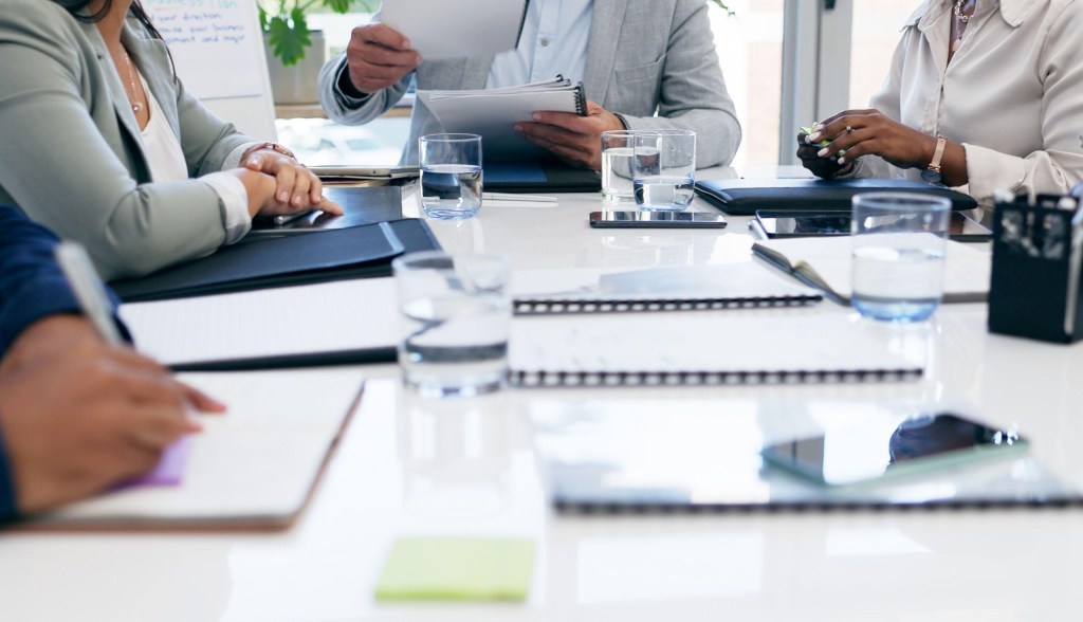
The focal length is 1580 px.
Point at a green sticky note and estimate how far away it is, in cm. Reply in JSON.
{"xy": [457, 569], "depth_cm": 81.5}
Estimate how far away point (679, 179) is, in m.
1.78
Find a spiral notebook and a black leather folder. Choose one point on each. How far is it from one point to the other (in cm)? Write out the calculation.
Spiral notebook: at (703, 348), depth ≈ 112.4 cm
Black leather folder: at (285, 261), depth ≈ 137.4 cm
Offset in the image plane ≈ 34.6 cm
Depth offset = 137.4 - 112.4 = 25.0 cm
Straight-line distance = sqrt(offset in the image plane^2 + depth offset^2) = sqrt(34.6^2 + 25.0^2) = 42.7 cm
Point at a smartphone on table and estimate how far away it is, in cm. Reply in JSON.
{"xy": [893, 450], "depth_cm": 93.3}
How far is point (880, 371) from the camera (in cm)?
107.0
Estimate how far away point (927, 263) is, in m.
1.21
